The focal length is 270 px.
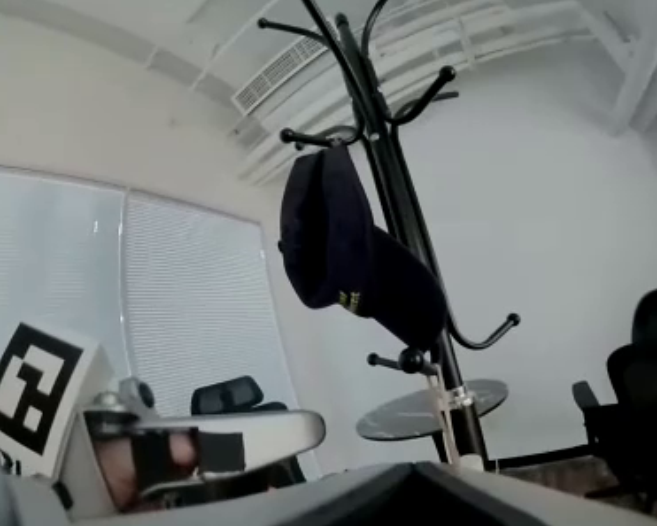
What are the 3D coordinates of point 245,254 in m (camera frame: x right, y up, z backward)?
(-0.646, 0.079, -2.185)

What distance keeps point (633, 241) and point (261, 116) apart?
8.388 feet

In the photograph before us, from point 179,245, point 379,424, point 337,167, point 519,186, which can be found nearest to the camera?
point 337,167

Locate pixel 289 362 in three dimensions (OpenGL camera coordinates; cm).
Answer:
(-33.2, -76.2, -207.0)

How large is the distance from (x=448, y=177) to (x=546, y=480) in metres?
2.04

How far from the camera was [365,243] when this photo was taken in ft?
0.88

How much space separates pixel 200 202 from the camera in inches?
80.65

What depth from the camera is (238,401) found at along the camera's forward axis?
4.028ft

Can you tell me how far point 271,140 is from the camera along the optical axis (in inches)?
83.43

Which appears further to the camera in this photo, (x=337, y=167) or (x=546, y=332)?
(x=546, y=332)

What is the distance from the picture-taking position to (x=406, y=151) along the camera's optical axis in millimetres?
1953

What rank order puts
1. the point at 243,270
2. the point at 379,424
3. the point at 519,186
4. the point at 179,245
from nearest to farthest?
the point at 379,424 → the point at 519,186 → the point at 179,245 → the point at 243,270

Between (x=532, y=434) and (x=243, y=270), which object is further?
(x=243, y=270)

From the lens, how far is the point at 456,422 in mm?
251

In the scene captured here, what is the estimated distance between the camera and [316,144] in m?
0.38

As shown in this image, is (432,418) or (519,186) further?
(519,186)

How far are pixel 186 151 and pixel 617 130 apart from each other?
2953 millimetres

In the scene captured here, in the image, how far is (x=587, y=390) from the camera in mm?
665

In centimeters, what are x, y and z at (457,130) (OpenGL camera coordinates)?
(83.9, 98.3, -172.8)

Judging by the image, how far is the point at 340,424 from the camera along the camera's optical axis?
75.48 inches

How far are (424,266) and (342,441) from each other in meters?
2.17

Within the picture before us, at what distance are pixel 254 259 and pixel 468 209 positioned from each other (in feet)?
5.33

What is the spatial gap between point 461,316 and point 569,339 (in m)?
0.67
